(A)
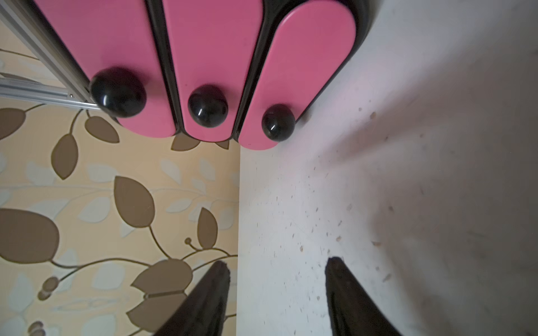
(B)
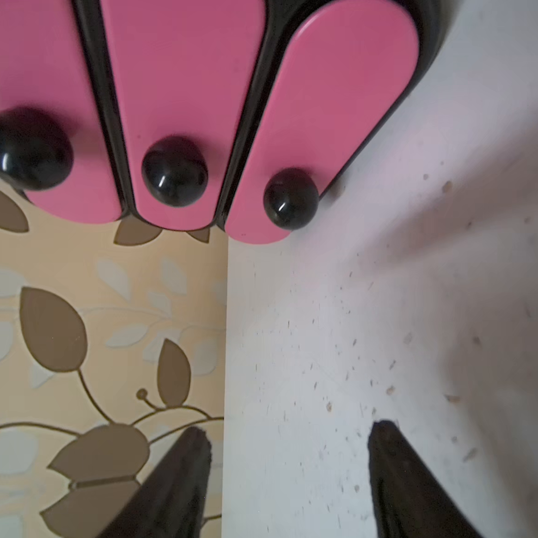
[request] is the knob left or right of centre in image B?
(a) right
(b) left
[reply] b
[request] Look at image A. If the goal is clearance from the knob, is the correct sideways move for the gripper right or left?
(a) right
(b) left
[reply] a
